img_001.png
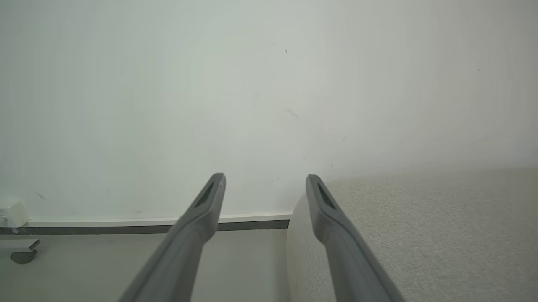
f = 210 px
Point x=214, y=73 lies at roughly 542 mm from the camera.
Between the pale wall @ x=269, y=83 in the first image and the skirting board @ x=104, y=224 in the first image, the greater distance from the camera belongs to the skirting board.
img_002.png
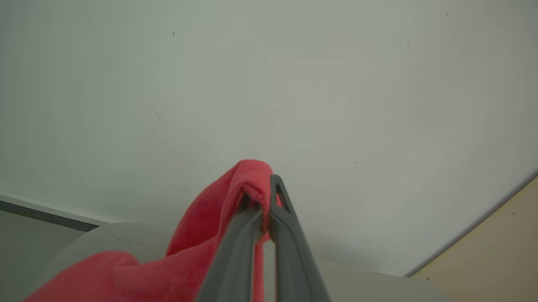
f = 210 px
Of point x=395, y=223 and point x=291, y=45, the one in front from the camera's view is point x=291, y=45.
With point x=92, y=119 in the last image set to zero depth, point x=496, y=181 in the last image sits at 214 mm.
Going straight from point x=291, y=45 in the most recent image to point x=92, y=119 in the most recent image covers 425 mm.
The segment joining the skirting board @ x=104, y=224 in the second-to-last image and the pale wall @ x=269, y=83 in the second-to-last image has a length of 773 mm.
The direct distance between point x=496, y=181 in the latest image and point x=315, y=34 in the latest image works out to 760 mm.
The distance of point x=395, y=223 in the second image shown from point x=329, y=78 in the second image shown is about 555 mm.
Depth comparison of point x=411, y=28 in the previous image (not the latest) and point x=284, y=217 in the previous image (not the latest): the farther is point x=284, y=217 in the previous image (not the latest).
